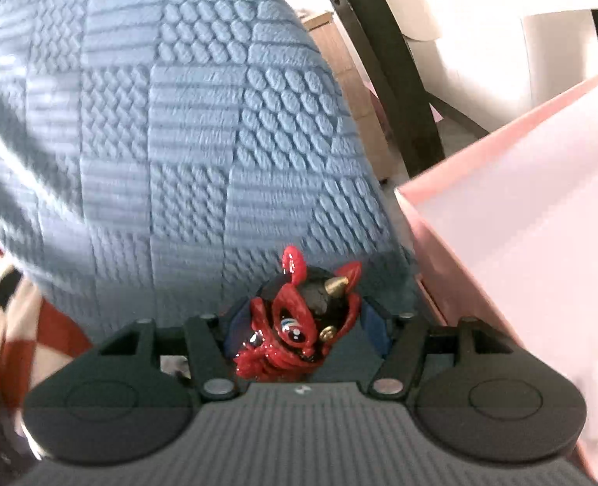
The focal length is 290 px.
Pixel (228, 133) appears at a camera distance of 16.3 centimeters.
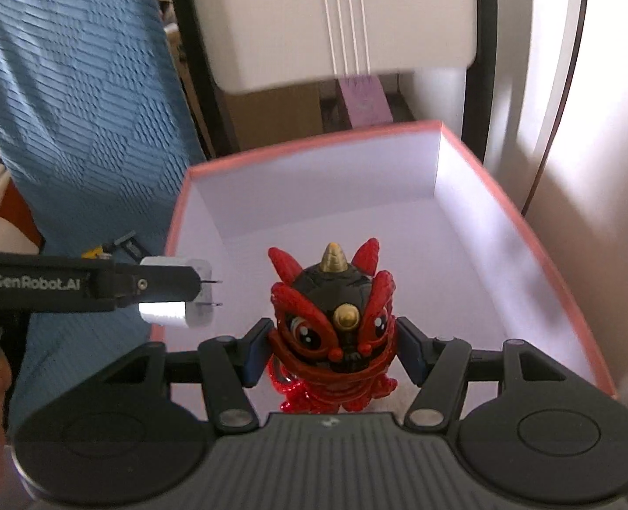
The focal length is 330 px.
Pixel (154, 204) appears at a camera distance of 41.4 centimeters.
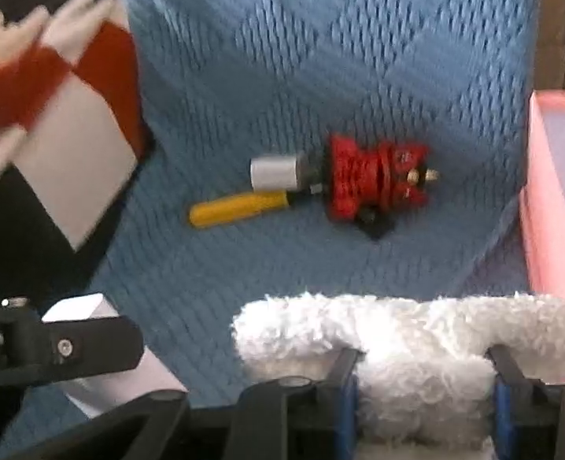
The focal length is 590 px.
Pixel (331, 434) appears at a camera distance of 9.0 centimeters.
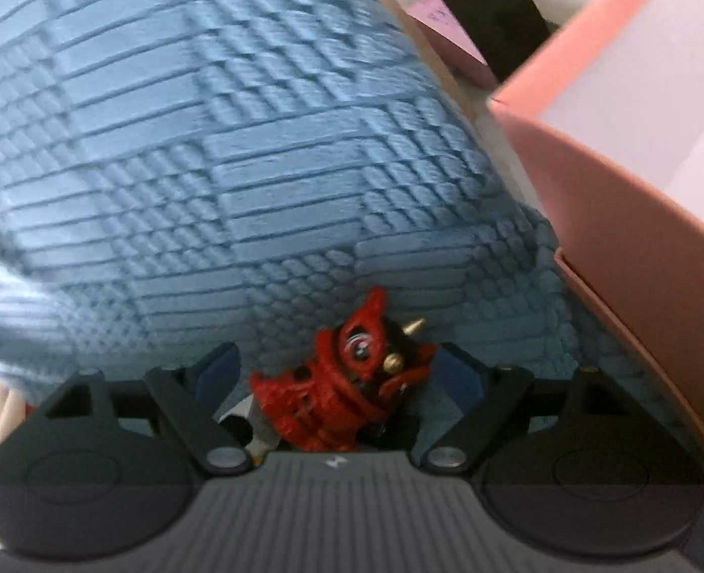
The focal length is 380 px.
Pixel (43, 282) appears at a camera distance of 16.0 centimeters.
